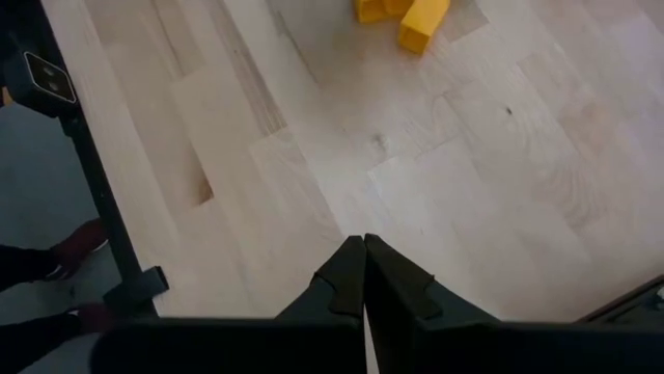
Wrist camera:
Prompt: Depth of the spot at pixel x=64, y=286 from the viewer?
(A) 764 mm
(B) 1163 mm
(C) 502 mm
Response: B

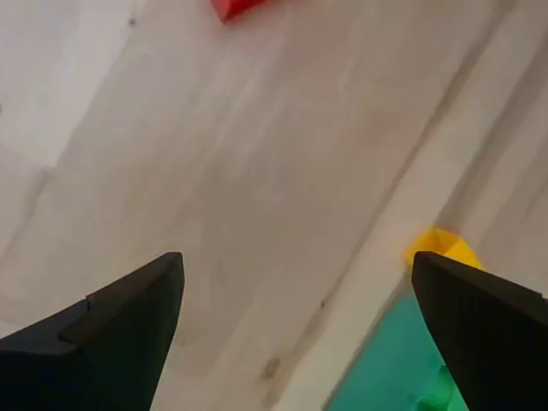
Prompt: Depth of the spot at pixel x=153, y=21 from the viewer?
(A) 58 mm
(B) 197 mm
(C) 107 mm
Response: B

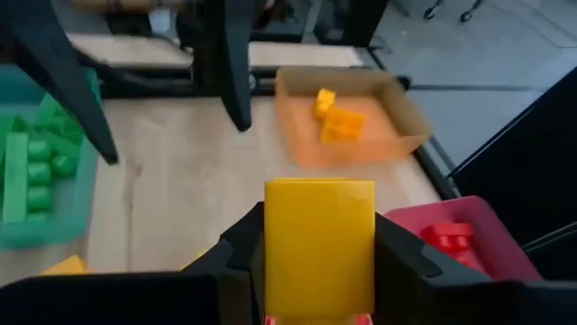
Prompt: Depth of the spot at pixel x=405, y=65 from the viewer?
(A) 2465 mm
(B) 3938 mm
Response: A

